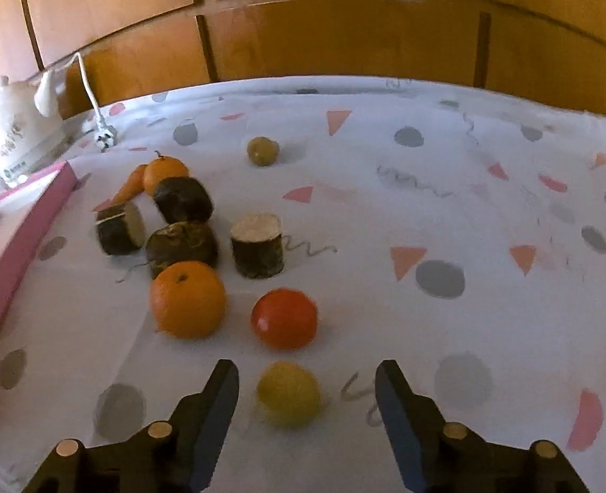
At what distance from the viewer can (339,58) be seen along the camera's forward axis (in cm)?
39.8

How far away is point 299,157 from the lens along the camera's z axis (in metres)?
0.287

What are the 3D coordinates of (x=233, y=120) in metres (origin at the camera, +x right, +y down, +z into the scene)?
(-0.071, -0.131, 0.315)

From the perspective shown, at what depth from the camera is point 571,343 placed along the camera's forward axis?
0.132 m

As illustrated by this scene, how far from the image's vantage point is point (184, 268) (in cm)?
15.3

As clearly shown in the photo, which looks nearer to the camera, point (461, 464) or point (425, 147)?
point (461, 464)

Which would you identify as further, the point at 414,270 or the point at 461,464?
the point at 414,270

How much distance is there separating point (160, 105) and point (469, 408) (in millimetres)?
519

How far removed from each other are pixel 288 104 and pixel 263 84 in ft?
0.261

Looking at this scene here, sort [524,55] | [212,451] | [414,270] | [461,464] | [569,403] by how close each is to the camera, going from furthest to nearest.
[524,55] > [414,270] > [569,403] > [212,451] > [461,464]

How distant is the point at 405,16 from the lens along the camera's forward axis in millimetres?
337

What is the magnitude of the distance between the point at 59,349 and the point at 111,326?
0.137 ft

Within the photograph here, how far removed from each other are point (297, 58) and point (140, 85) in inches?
10.61

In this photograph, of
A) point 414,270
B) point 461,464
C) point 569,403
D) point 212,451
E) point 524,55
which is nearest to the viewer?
point 461,464

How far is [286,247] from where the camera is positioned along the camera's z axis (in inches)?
8.05

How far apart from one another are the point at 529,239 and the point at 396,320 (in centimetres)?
12.8

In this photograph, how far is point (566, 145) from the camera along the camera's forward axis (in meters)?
0.254

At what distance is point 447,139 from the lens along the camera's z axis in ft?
0.944

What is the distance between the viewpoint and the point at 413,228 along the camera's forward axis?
20.9 cm

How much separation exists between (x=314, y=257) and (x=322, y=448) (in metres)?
0.111

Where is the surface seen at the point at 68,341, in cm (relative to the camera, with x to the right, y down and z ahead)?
(-14.5, 5.4, 15.8)

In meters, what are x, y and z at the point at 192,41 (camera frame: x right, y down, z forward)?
(-0.165, -0.312, 0.403)
